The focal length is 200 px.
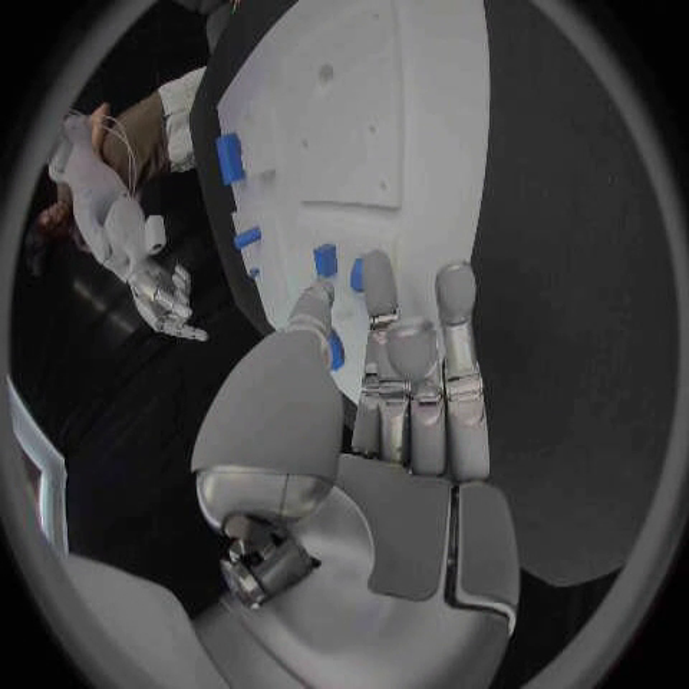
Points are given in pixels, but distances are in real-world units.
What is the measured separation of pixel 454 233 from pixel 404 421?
9.1 cm

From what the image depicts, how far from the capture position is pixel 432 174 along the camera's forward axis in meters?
0.090

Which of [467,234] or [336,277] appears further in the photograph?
[336,277]

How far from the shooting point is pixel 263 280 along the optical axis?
326 millimetres

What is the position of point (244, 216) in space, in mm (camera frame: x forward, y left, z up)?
(273, 172, 175)

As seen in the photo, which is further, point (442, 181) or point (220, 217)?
point (220, 217)

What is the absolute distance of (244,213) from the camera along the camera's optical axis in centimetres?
28.0

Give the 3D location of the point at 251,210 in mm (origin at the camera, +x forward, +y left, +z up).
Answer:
(262, 152, 175)

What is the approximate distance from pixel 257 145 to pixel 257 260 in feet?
0.531

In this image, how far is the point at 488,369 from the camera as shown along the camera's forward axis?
12.4 cm

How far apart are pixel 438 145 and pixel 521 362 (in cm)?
12.1

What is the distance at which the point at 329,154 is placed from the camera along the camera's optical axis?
0.397 ft

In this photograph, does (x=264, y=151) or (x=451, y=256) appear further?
(x=264, y=151)

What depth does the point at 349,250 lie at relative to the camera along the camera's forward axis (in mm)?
154

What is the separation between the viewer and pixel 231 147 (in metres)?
0.194

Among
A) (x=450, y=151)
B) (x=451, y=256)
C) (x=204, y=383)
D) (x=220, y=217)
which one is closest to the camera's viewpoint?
(x=450, y=151)

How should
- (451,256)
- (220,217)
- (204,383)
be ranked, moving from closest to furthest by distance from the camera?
(451,256)
(220,217)
(204,383)

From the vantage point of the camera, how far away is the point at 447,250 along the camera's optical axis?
107 millimetres

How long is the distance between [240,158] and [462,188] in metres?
0.299

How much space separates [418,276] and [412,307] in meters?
0.023

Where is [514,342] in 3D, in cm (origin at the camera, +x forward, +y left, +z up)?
(9.9, -11.0, 0.2)

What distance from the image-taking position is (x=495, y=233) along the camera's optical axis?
0.083 metres

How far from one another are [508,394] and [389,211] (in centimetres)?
14.0
